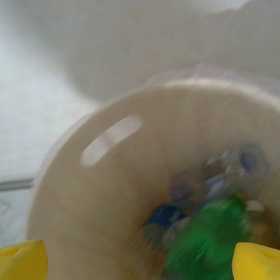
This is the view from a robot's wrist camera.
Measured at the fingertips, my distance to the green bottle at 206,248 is 17 cm.
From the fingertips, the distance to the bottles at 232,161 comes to 21 cm.
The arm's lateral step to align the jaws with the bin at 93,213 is 6 cm to the left.
